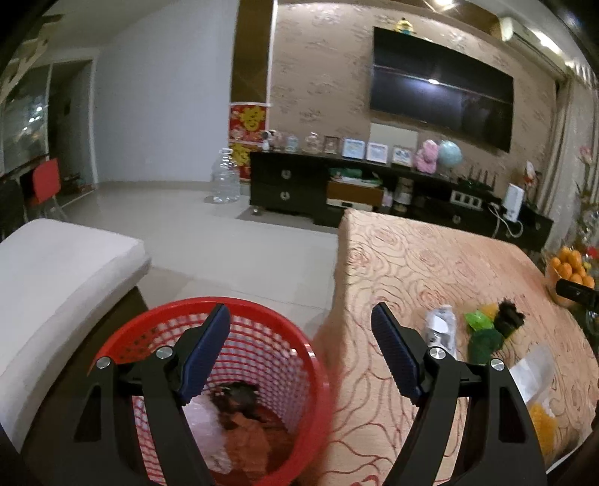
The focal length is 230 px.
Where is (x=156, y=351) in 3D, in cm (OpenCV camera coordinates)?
(-5.3, 3.8, 6.8)

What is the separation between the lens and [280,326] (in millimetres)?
205

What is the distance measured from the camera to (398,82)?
1.180 metres

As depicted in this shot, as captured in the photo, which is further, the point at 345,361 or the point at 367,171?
the point at 367,171

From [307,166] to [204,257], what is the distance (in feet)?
2.593

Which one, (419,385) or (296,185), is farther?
(296,185)

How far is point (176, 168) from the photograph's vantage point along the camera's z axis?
200.3 cm

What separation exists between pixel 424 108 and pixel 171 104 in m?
2.197

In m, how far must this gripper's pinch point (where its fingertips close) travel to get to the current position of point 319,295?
0.824

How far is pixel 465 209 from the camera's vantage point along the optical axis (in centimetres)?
115.8

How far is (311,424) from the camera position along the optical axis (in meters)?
0.117

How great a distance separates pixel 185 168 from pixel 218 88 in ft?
2.784

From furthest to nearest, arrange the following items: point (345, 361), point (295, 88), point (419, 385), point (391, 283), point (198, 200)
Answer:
point (198, 200) → point (295, 88) → point (391, 283) → point (345, 361) → point (419, 385)

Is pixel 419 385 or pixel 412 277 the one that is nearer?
pixel 419 385

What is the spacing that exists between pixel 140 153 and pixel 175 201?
3.244 feet

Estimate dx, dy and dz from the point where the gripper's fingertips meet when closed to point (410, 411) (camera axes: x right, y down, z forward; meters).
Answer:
(0.116, 0.135, 0.047)

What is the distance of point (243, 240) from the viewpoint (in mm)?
1282

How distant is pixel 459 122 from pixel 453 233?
1292 millimetres

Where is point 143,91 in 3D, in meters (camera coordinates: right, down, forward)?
(-1.672, -1.691, 1.608)

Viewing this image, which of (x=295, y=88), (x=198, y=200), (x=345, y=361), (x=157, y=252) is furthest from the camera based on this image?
(x=198, y=200)

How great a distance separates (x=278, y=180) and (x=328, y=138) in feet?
1.343

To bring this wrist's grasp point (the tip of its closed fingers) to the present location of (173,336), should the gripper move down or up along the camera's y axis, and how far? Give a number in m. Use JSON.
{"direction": "down", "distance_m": 0.064}

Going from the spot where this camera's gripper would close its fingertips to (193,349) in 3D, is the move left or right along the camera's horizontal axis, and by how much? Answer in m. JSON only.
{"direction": "left", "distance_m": 0.039}

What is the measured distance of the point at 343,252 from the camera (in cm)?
49.6

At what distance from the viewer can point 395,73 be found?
1151 mm

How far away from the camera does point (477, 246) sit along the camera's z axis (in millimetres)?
523

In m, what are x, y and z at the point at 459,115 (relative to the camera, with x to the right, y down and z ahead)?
(1.168, -0.975, 1.180)
